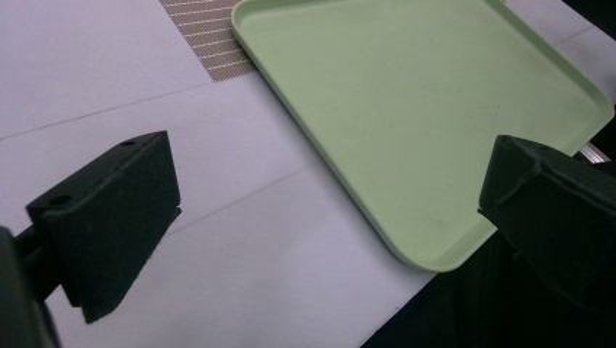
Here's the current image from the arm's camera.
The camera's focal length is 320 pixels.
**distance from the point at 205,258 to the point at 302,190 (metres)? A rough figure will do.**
0.07 metres

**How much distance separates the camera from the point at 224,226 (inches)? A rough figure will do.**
7 inches

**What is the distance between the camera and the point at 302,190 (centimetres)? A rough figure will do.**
21 centimetres

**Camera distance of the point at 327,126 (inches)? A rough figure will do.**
9 inches

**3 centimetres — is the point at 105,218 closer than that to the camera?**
No

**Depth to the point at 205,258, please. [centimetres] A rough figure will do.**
17 centimetres

